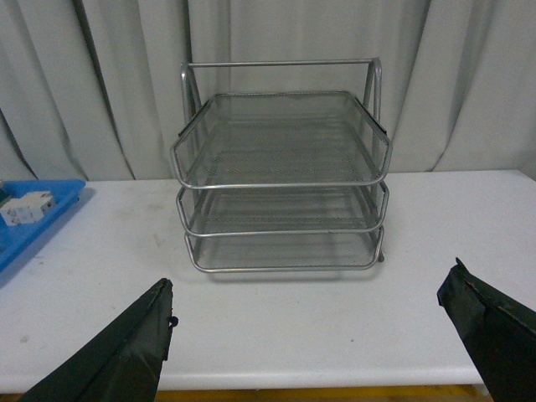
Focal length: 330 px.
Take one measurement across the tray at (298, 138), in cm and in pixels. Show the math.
Physical size ≈ 25.8 cm
Edge pixels: (176, 142), (387, 137)
Size in pixels = √((387 − 176)² + (142 − 137)²) = 211 px
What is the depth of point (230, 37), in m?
0.58
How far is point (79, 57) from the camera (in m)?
0.58
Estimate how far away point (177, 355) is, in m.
0.37
